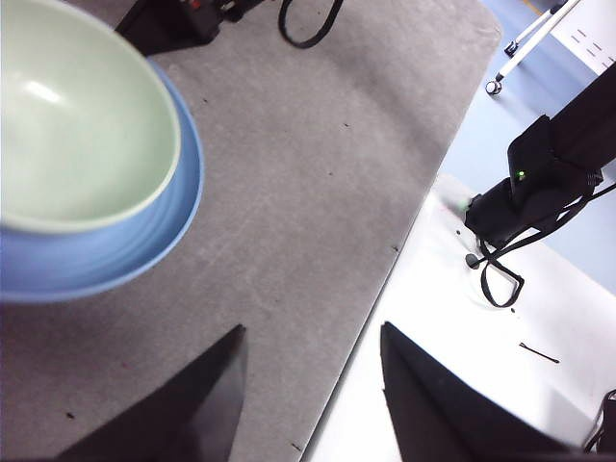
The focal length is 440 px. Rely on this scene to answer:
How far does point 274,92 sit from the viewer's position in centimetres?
48.8

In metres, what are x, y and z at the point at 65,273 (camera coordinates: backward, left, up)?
(-0.270, 0.153, -0.026)

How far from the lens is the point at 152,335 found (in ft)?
1.062

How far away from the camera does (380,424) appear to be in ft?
1.216

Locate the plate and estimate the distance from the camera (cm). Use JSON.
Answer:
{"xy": [145, 232], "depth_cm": 31.1}

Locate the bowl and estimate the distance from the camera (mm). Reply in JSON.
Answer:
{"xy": [78, 115], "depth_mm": 287}

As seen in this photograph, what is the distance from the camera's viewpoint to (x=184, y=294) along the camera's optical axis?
1.140 ft

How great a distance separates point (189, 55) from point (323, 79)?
0.163 meters

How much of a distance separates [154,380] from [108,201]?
5.11 inches

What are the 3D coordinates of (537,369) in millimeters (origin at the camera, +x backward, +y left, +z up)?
(-476, -240, -149)

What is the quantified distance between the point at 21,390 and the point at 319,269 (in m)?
0.241

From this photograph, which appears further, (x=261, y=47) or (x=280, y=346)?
(x=261, y=47)

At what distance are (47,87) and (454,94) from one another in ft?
1.773

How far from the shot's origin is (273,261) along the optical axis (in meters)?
0.395

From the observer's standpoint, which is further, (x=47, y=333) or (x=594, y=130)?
(x=594, y=130)

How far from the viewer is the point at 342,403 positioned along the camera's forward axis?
365 mm

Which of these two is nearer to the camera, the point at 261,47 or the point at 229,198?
the point at 229,198

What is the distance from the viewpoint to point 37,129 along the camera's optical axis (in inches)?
10.85

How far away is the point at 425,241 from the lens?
1.605 ft
